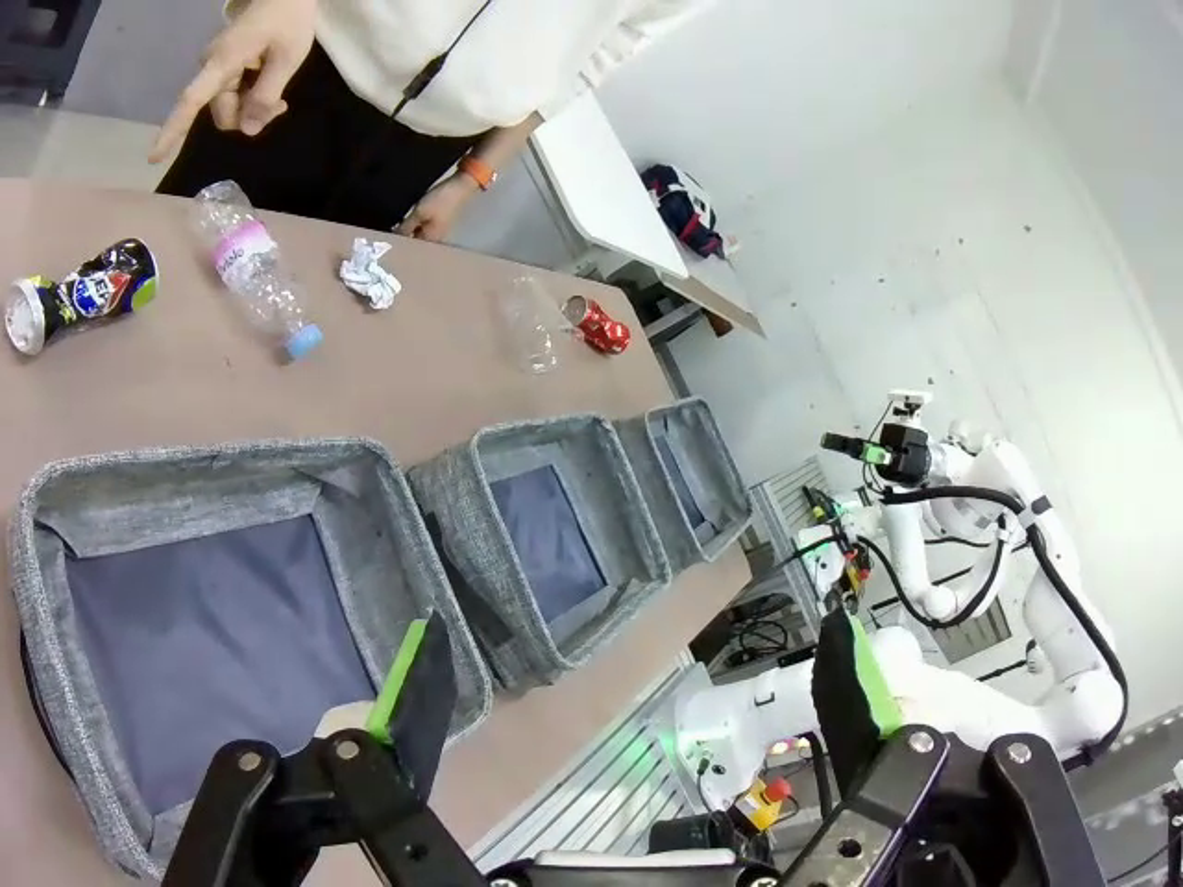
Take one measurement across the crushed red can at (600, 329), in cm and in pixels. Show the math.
Physical size ≈ 11.7 cm
Endpoints: (566, 302), (624, 348)
Size in pixels = √((624 - 566)² + (348 - 302)²) = 74 px
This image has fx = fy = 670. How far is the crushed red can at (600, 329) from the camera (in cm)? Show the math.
Depth = focal length × physical size / size in pixels = 670 × 11.7 / 74 = 105.9 cm
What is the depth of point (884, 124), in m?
3.238
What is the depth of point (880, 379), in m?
3.576
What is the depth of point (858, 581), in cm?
228.7
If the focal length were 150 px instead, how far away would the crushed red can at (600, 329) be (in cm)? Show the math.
Depth = focal length × physical size / size in pixels = 150 × 11.7 / 74 = 23.7 cm
